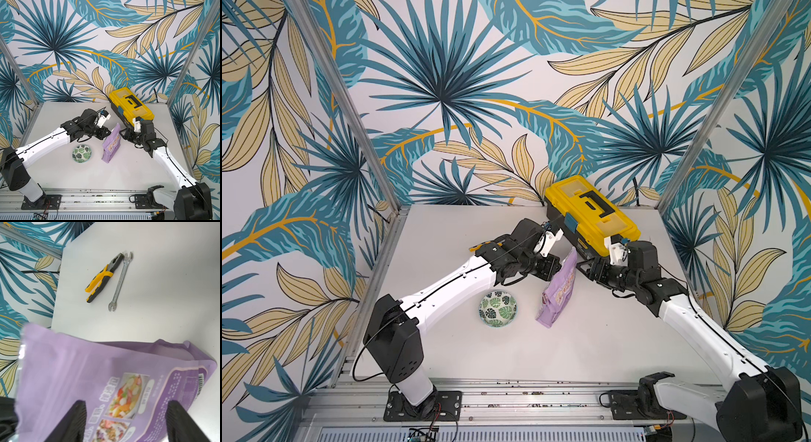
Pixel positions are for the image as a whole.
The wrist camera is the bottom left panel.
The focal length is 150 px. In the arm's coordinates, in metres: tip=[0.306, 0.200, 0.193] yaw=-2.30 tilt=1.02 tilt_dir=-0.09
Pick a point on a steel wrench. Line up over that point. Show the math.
Steel wrench: at (121, 280)
Where the gripper would land: (214, 387)
Gap right in the image ≈ -0.185 m
Gap up in the image ≈ 0.229 m
Image right, in the arm's axes = (cos(yaw), sin(yaw)) = (cos(-2.30), sin(-2.30)) = (-0.666, -0.746)
Image up, in the arm's axes = (-sin(yaw), cos(yaw)) = (0.746, -0.666)
Move = gap right × image right + gap up × image up = -0.185 × (-0.666, -0.746) + 0.229 × (0.746, -0.666) = (0.294, -0.015) m
New position = tip + move = (0.306, 0.200) + (0.294, -0.015) = (0.600, 0.185) m
Distance to move = √(0.294² + (-0.015)²) = 0.294 m
Lined up before moving (within 0.02 m)? 0.294 ≥ 0.02, so no
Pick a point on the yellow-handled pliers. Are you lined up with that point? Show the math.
Yellow-handled pliers: at (103, 277)
Where the gripper would land: (214, 387)
Gap right in the image ≈ -0.243 m
Gap up in the image ≈ 0.255 m
Image right, in the arm's axes = (cos(yaw), sin(yaw)) = (cos(-2.30), sin(-2.30)) = (-0.666, -0.746)
Image up, in the arm's axes = (-sin(yaw), cos(yaw)) = (0.746, -0.666)
Move = gap right × image right + gap up × image up = -0.243 × (-0.666, -0.746) + 0.255 × (0.746, -0.666) = (0.352, 0.011) m
New position = tip + move = (0.306, 0.200) + (0.352, 0.011) = (0.658, 0.211) m
Distance to move = √(0.352² + 0.011²) = 0.352 m
Lined up (within 0.02 m)? 0.352 ≥ 0.02, so no
